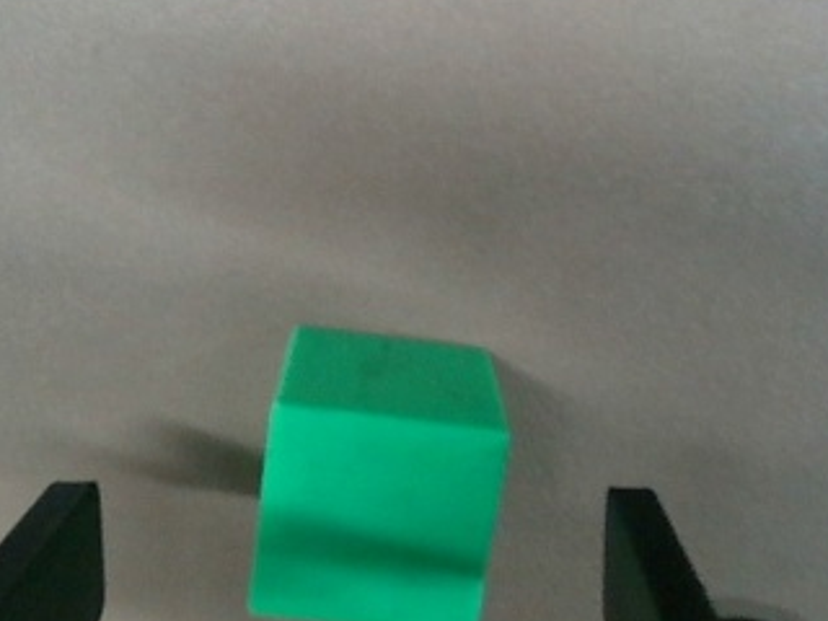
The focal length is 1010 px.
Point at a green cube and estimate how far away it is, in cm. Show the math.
Position in the image: (379, 485)
Edges: (261, 468), (500, 498)
Size in pixels = sqrt((500 - 261)^2 + (498 - 468)^2) = 241 px
Real size ≈ 3.3 cm
Depth = focal length * real size / size in pixels = 1010 * 3.3 / 241 = 13.8 cm
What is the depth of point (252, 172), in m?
0.16
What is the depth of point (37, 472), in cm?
16.6
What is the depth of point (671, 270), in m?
0.16
